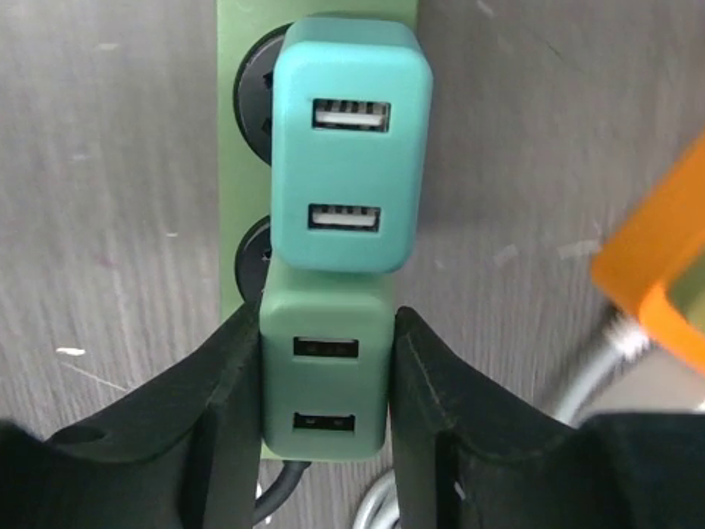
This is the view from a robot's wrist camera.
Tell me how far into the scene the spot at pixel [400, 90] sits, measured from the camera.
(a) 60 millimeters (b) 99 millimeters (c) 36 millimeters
b
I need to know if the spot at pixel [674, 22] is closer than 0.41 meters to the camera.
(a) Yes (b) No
a
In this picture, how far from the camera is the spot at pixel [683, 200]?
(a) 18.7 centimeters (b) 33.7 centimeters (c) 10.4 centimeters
a
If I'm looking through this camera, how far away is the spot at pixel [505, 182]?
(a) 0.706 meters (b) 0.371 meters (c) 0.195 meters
c
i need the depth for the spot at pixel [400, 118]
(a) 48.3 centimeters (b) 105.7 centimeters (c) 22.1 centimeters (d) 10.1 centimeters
d
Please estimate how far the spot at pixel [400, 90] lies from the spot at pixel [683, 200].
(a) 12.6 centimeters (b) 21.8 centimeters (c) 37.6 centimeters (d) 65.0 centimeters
a
